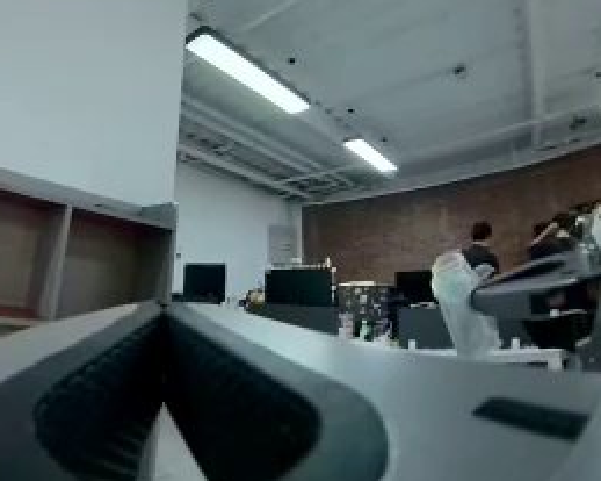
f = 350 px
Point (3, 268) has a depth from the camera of 520 mm.
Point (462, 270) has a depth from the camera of 375 mm.
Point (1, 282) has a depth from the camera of 518 mm.
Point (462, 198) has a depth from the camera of 5318 mm.
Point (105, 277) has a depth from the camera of 724 mm.
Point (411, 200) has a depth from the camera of 5662 mm.
